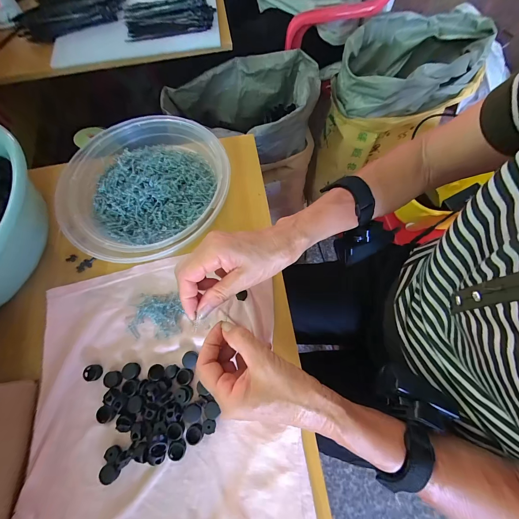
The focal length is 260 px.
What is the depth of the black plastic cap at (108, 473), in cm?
25.4
